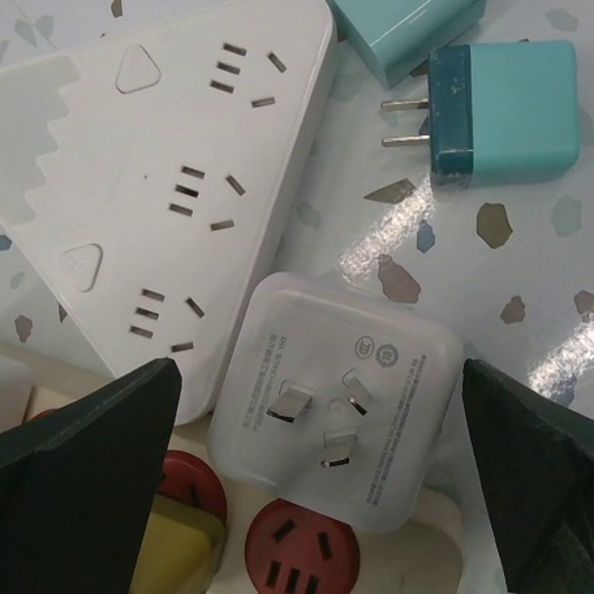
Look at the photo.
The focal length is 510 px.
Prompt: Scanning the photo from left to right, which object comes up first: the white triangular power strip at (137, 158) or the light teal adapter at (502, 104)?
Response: the white triangular power strip

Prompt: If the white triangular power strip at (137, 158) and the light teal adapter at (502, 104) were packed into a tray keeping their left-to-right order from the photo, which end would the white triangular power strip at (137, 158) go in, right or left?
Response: left

